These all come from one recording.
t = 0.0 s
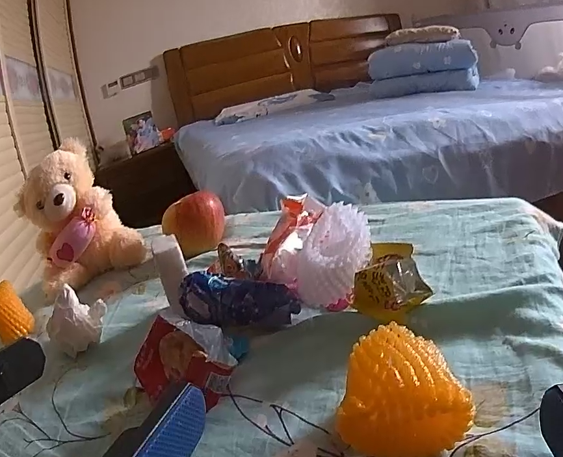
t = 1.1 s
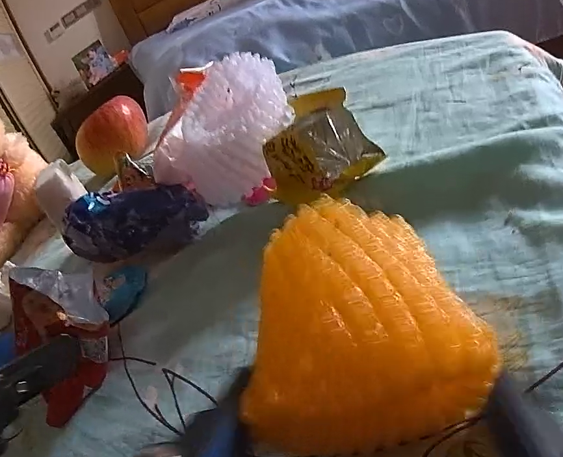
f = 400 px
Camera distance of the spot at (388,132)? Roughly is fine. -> 10 in
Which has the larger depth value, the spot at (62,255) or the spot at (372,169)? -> The spot at (62,255)
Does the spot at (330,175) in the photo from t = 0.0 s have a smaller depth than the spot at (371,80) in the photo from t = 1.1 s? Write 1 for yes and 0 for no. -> 0
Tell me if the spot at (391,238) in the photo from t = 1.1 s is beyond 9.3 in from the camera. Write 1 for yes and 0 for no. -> 0
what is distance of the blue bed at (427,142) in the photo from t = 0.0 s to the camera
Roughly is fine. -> 30 in
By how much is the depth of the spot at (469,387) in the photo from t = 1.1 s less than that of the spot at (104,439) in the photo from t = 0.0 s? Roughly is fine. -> 7 in
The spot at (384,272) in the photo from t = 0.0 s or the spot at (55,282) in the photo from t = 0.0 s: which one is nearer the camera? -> The spot at (384,272) in the photo from t = 0.0 s
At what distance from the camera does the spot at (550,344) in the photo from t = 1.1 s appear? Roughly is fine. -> 4 in
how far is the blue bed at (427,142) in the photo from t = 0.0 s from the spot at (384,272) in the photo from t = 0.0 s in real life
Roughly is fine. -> 22 in
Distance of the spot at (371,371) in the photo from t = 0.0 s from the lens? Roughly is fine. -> 8 in
